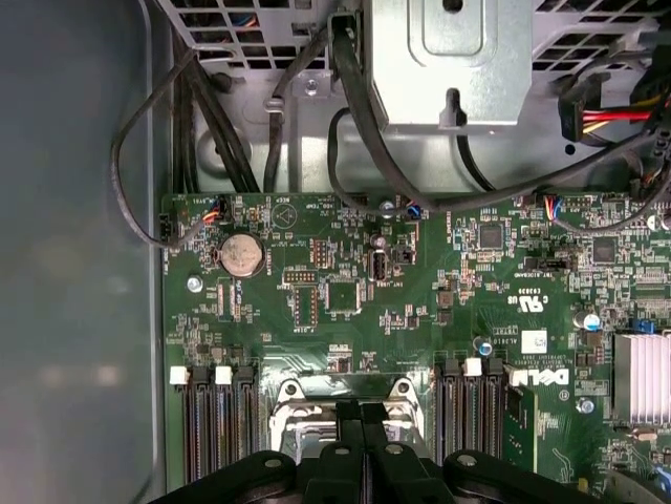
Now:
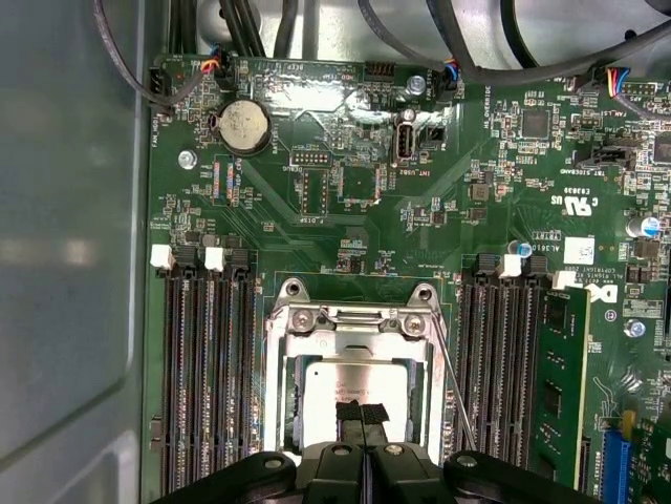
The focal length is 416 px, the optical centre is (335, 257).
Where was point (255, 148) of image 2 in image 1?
[252, 273]
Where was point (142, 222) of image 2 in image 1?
[158, 339]
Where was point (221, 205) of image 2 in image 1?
[226, 321]
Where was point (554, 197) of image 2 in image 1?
[510, 298]
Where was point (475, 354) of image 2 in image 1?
[449, 438]
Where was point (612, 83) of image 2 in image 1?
[550, 209]
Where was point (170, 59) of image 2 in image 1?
[175, 198]
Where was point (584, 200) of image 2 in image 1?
[536, 298]
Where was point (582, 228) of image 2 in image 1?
[535, 322]
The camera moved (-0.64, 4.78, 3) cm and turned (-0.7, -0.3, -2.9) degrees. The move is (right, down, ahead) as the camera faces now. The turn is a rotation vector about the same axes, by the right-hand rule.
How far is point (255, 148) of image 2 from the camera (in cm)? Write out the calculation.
Same point in image 1: (252, 273)
Lens distortion: small
With the camera's turn undone = (252, 273) rotated by (0.7, 0.3, 2.9) degrees = (254, 264)
Parallax in y = 264 − 148 = 116 px
Pixels from centre = 264 − 257 = 7 px
Depth = (focal length × move down − pixels from centre × move ahead) / parallax = (416 × 4.78 − 7 × 3) / 116 = (1988.48 − 21) / 116 = 1967.48 / 116 = 17.0 cm
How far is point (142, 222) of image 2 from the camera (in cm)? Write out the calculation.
Same point in image 1: (158, 339)
Lens distortion: small
With the camera's turn undone = (158, 339) rotated by (0.7, 0.3, 2.9) degrees = (157, 325)
Parallax in y = 325 − 222 = 103 px
Pixels from centre = 325 − 257 = 68 px
Depth = (focal length × move down − pixels from centre × move ahead) / parallax = (416 × 4.78 − 68 × 3) / 103 = (1988.48 − 204) / 103 = 1784.48 / 103 = 17.3 cm
